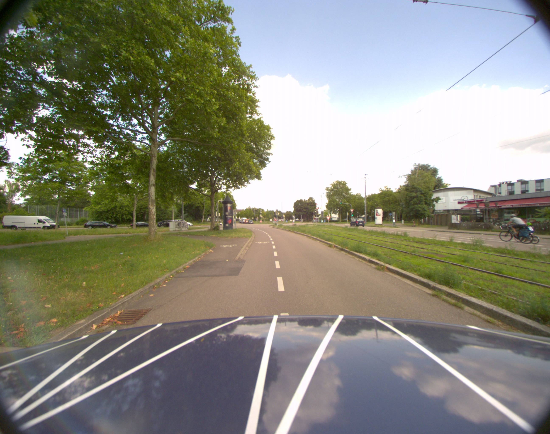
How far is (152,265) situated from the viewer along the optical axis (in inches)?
247

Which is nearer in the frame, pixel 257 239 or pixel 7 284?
pixel 7 284

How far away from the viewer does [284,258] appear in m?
7.95

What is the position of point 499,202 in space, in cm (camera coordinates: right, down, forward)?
(2750, -200, 2375)

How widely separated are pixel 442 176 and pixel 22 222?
96.3m

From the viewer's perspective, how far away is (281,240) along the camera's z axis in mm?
14518

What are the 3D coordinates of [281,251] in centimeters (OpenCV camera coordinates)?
(27, 162, 967)

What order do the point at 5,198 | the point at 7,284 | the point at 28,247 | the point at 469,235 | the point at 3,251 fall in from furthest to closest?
the point at 5,198, the point at 469,235, the point at 28,247, the point at 3,251, the point at 7,284

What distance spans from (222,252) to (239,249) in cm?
92

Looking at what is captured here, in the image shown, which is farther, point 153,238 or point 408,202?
point 408,202

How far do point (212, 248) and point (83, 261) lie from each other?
4.53m

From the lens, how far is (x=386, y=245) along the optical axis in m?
11.1

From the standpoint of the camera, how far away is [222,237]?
15.6 meters

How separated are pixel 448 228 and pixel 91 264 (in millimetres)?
39057

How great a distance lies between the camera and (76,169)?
29.5 metres

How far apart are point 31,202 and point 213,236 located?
287ft

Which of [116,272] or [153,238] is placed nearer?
[116,272]

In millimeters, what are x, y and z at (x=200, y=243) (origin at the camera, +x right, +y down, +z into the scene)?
(-4573, 1450, 11705)

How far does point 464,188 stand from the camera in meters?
49.4

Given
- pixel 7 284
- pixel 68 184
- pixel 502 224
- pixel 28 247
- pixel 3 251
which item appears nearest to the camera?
pixel 7 284

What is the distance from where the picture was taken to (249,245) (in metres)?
12.1

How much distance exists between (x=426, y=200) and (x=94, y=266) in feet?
145

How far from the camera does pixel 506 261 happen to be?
708 centimetres
